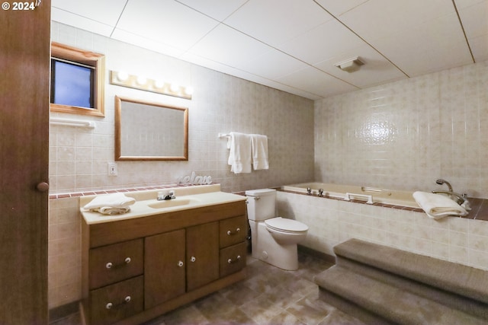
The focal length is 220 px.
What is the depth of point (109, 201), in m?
1.480
